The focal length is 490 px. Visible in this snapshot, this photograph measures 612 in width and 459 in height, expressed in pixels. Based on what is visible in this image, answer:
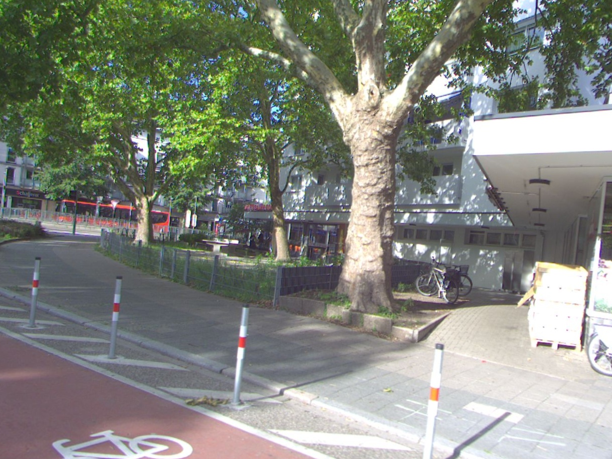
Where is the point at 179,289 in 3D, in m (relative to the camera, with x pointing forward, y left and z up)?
(12.35, 2.98, -1.41)

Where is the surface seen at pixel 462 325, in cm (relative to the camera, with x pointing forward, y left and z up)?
(944, -312, -184)

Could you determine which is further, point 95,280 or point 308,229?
point 308,229

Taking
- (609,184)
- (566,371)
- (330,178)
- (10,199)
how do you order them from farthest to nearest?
(10,199)
(330,178)
(609,184)
(566,371)

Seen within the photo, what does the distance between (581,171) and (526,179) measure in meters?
1.36

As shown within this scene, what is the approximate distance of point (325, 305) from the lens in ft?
30.3

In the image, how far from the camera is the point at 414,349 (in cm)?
757

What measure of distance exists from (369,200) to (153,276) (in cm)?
805

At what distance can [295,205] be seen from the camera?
128ft

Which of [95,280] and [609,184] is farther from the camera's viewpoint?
[95,280]

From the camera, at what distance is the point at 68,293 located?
1042 cm

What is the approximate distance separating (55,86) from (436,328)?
9982 millimetres

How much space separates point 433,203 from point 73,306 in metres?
19.4

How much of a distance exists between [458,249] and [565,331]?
1612cm

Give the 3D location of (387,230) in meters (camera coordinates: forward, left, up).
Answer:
(9.15, -1.53, -0.01)

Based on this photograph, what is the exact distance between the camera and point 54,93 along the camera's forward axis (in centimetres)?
1247

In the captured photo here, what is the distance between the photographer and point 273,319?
8789mm

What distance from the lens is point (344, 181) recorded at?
107 ft

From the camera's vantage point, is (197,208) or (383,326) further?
(197,208)

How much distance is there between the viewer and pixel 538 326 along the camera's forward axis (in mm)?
8011

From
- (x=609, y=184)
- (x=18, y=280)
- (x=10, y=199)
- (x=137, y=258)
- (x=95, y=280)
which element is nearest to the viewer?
(x=609, y=184)

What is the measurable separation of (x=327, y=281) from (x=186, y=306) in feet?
12.2

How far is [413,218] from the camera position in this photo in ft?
78.9
